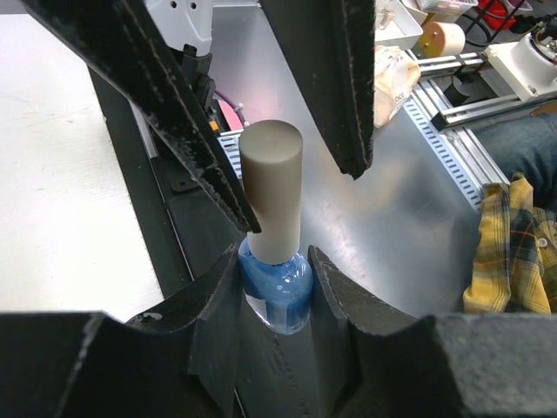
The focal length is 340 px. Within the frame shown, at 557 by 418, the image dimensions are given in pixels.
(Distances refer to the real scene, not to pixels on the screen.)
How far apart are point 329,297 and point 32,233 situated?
39.6 centimetres

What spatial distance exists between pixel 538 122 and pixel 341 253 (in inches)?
26.05

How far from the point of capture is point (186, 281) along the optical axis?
0.393 m

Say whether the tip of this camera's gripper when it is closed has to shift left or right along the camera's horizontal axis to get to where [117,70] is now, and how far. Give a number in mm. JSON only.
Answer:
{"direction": "left", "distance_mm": 23}

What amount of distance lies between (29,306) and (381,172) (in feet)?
1.605

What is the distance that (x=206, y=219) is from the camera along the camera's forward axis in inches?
16.79

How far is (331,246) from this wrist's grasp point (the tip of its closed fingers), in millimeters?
320

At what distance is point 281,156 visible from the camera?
77 mm

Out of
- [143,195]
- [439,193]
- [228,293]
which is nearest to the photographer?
[228,293]

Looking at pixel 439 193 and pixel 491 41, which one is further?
pixel 491 41

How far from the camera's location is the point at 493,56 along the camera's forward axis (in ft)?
2.425

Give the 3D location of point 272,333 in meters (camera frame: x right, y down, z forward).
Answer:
(-0.009, 0.136, 0.387)

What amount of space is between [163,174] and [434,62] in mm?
594

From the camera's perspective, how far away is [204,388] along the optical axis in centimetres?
6.6

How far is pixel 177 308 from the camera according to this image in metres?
0.080

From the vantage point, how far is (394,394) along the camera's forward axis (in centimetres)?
4.0

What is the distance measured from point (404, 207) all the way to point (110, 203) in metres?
0.412

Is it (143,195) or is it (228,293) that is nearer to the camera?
(228,293)

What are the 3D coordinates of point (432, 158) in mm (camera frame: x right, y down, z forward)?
(267, -97, 595)

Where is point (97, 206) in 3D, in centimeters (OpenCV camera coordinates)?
(-21.6, -0.9, 40.0)

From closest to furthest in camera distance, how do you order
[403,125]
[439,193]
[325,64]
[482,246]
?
[325,64], [482,246], [439,193], [403,125]

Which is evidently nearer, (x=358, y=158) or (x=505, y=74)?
(x=358, y=158)

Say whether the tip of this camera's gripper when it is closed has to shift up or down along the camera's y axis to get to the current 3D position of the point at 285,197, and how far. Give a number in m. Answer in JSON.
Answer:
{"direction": "up", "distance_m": 0.021}

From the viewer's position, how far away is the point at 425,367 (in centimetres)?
3.2

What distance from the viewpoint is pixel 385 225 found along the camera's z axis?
0.502m

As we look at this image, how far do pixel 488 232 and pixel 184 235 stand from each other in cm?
42.6

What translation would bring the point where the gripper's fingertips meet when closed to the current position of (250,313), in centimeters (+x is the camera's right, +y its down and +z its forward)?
(-3.3, 9.7, 24.1)
